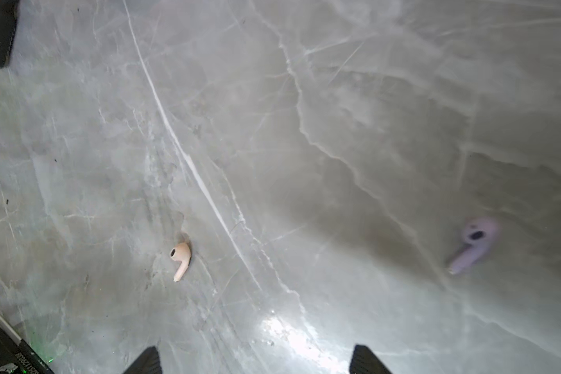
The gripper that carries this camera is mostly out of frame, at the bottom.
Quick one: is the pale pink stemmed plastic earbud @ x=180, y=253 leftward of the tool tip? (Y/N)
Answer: Y.
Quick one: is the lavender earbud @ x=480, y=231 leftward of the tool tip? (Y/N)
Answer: N.
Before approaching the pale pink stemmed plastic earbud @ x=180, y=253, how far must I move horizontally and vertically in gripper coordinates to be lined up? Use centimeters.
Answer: Left 5.8cm, then down 3.6cm.
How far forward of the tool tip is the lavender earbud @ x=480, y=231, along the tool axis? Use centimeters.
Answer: Roughly 5.8cm.
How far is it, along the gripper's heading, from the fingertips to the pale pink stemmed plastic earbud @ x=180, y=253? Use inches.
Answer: Roughly 4.5in.
